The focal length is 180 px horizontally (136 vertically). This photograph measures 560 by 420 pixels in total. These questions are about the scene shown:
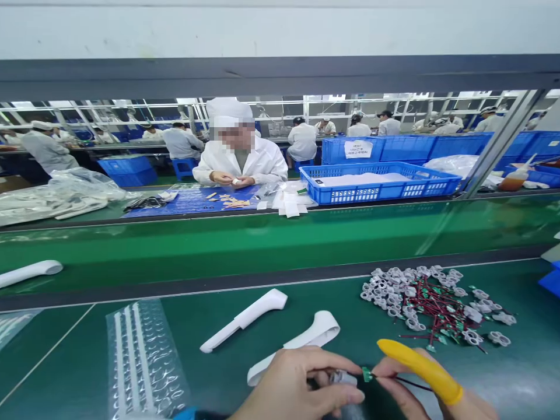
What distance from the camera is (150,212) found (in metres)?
0.733

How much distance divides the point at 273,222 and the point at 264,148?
0.580 metres

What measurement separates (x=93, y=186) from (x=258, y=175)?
658 mm

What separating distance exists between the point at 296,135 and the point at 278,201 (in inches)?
103.13

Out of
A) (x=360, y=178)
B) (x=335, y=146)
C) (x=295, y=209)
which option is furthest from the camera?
(x=335, y=146)

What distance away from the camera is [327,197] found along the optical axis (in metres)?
0.649

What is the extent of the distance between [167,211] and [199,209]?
12.2 centimetres

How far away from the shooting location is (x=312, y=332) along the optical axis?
260 mm

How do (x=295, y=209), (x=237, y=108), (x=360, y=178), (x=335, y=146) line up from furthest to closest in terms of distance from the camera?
(x=335, y=146) → (x=360, y=178) → (x=237, y=108) → (x=295, y=209)

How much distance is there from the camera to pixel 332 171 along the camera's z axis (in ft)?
3.132

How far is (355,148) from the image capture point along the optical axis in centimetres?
158.7

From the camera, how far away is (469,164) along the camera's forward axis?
74.1 centimetres

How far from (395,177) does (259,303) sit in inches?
39.20

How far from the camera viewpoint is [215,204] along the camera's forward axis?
2.471 feet

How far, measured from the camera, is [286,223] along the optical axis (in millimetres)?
632

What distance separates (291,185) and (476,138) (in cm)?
212.3

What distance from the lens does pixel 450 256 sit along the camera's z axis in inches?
15.30

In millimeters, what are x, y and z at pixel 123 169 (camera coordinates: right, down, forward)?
(-2344, -808, 2911)

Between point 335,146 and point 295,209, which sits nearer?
point 295,209

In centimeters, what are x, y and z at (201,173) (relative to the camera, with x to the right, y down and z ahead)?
(-41.2, -26.2, 99.3)

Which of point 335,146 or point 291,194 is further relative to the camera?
point 335,146

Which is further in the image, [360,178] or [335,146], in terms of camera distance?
[335,146]

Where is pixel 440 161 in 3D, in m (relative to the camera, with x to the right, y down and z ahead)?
(0.744, -0.302, 0.771)
